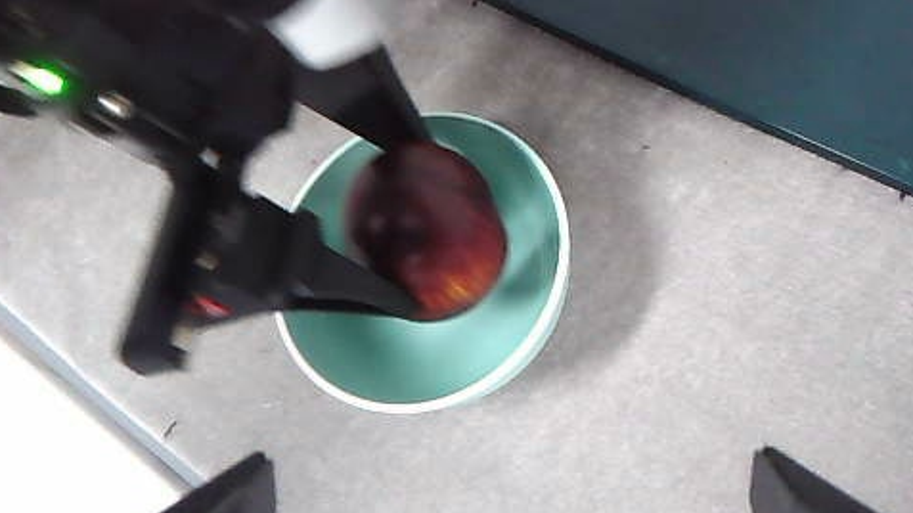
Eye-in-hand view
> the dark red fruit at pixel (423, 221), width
around 60 mm
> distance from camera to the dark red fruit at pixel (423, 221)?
around 288 mm
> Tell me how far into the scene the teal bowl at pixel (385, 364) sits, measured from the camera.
around 356 mm
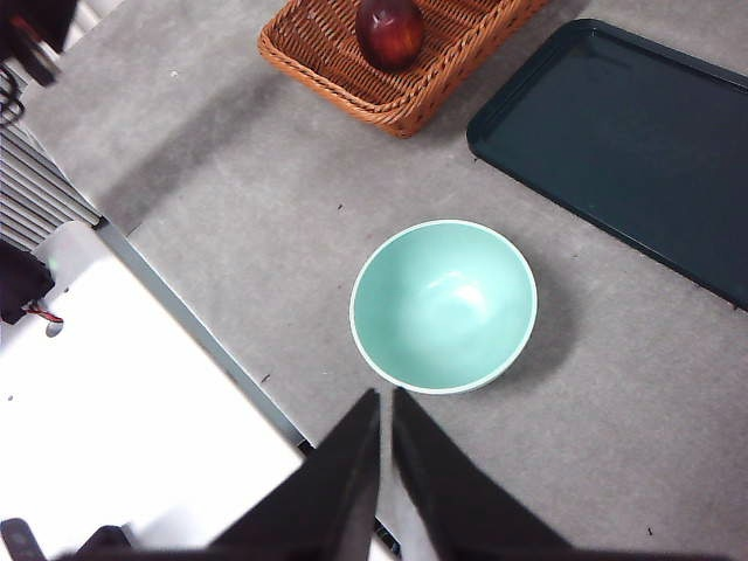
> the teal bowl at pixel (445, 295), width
around 119 mm
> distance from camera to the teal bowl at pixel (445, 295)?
around 390 mm
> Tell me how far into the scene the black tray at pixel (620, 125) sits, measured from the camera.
around 415 mm
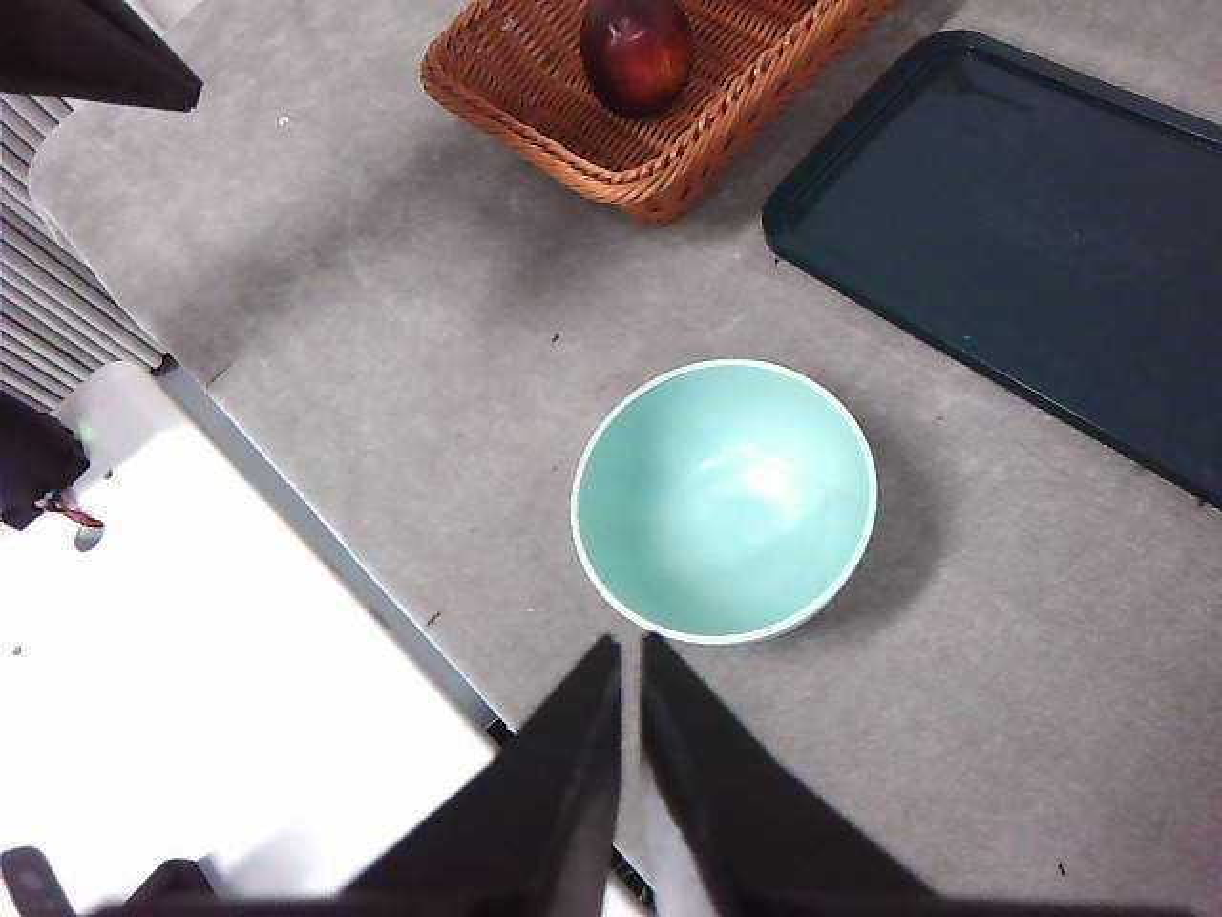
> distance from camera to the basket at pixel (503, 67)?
around 516 mm
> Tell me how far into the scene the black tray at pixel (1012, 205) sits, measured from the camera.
around 415 mm
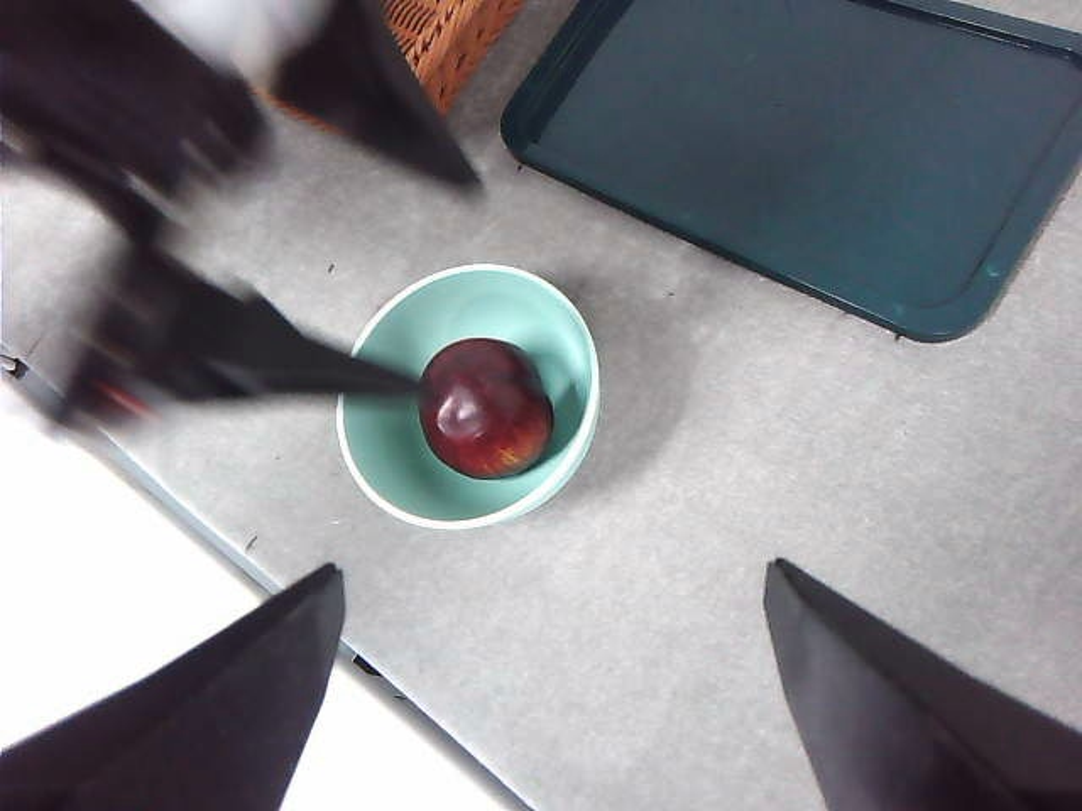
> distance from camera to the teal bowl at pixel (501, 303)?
around 354 mm
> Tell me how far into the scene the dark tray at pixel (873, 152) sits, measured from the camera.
around 363 mm
